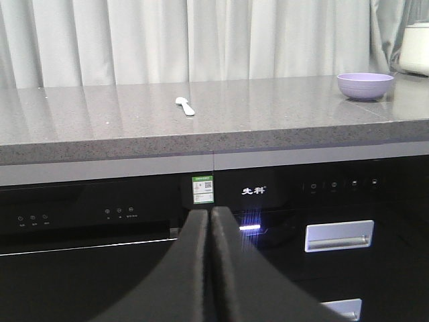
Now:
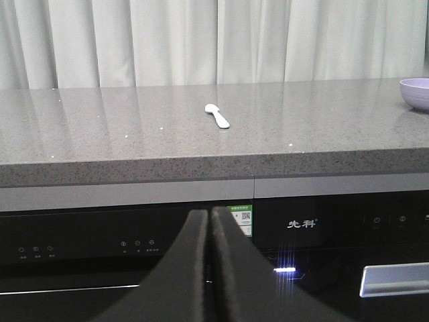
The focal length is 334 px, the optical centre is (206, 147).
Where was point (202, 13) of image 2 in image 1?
[173, 19]
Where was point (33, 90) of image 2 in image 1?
[20, 89]
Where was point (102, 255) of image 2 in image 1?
[89, 221]
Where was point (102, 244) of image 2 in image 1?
[89, 212]
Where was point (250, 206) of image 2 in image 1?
[211, 176]
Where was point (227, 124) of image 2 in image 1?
[193, 112]
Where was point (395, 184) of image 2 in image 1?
[324, 155]
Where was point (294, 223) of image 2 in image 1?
[247, 190]
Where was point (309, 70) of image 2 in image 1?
[270, 68]
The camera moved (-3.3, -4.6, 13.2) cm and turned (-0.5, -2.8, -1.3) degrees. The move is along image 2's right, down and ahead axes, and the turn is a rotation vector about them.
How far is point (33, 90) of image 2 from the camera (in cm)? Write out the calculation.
Same point in image 1: (20, 89)
Lens distortion: small
Without the rotation = (20, 89) rotated by (0.5, 2.8, 1.3) degrees = (42, 84)
Shift in x = 42 − 33 = 9 px, too small to triangulate
Depth ≈ 110.9 cm
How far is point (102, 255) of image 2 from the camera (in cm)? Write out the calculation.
Same point in image 1: (89, 221)
Lens distortion: small
Without the rotation = (89, 221) rotated by (0.5, 2.8, 1.3) degrees = (106, 214)
Shift in y = 214 − 255 = -41 px
Pixels from centre = 214 − 147 = 67 px
Depth = (focal length × move down − pixels from centre × move ahead) / shift = (334 × (-4.6) − 67 × 13.2) / (-41) = (-1536.4 − 884.4) / (-41) = -2420.8 / (-41) = 59.0 cm
